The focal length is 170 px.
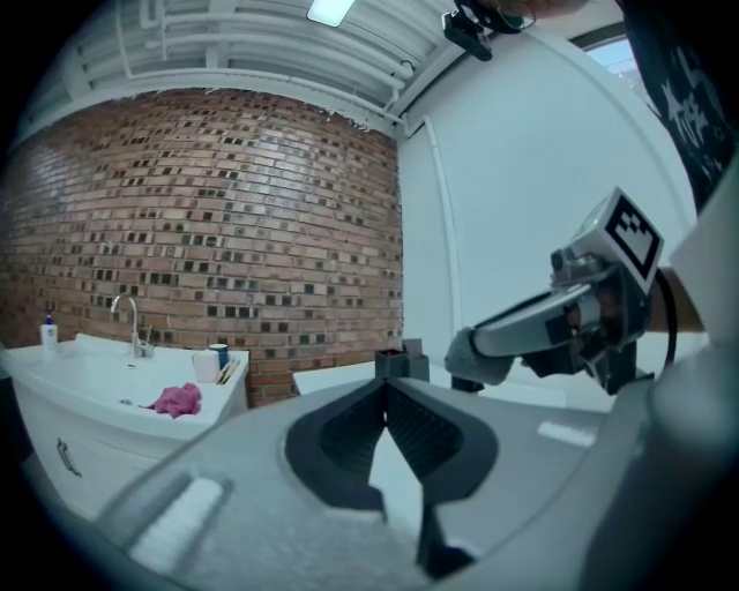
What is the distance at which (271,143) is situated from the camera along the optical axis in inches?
27.39

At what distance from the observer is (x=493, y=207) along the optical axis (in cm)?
60.7

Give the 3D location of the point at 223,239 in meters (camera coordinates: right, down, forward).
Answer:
(-0.665, -0.232, 0.591)

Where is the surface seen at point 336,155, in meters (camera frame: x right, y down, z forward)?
(-0.253, -0.859, 0.903)

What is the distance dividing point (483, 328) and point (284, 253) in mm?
820

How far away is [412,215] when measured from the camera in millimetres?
1037

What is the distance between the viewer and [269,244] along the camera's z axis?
70.1cm

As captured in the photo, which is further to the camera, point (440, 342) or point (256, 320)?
point (440, 342)

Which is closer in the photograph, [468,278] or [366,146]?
[468,278]

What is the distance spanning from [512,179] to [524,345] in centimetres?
79.0

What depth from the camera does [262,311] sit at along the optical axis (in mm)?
670

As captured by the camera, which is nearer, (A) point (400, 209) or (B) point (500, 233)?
(B) point (500, 233)

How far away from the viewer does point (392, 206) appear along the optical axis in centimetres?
109.1

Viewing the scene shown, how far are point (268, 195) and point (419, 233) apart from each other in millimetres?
835

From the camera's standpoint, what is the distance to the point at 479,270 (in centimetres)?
66.3

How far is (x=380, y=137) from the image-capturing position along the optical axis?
1.11 meters

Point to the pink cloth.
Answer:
(176, 399)

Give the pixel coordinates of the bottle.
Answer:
(47, 330)

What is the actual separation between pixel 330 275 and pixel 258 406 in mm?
709
